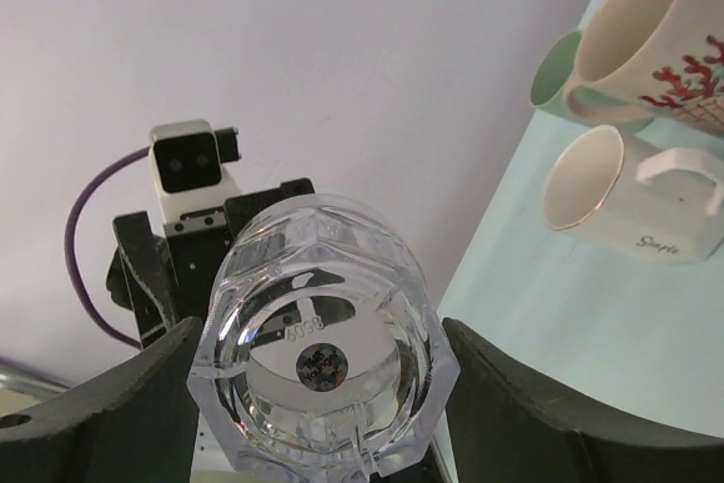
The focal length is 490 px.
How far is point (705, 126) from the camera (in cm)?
34.9
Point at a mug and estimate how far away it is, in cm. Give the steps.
Location: (619, 192)
Opposite edges: (624, 251), (652, 146)
Size in the image = √((652 − 624)² + (251 − 146)²) = 109 px
Actual size ≈ 7.7 cm
Distance = focal length × actual size / size in the image = 490 × 7.7 / 109 = 34.6 cm
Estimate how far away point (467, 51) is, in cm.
74.0
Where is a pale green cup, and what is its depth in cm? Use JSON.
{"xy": [556, 68], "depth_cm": 50.6}
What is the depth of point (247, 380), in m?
0.12
